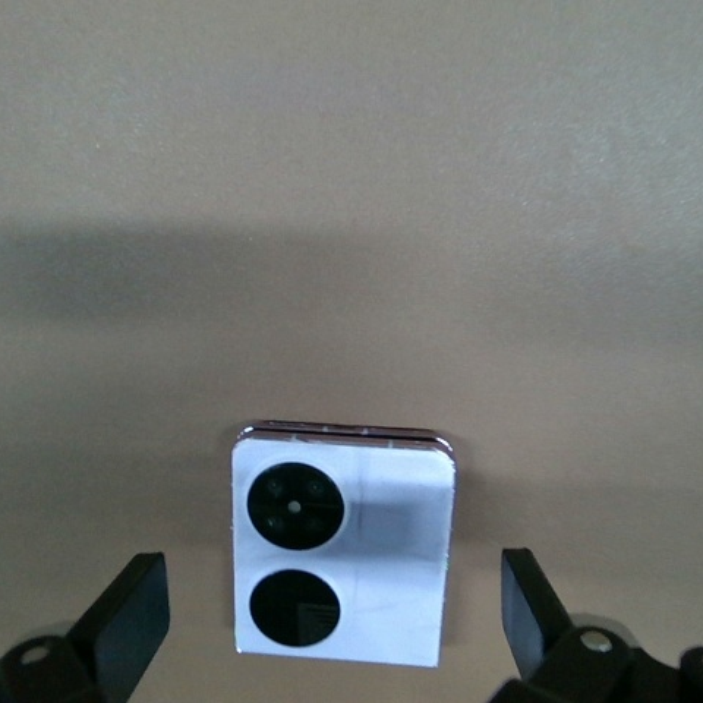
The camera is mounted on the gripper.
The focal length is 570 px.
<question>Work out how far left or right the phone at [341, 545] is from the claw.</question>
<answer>Right by 0.1 cm.</answer>
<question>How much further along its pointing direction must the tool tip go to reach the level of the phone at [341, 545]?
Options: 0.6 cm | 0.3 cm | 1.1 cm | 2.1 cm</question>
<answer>2.1 cm</answer>
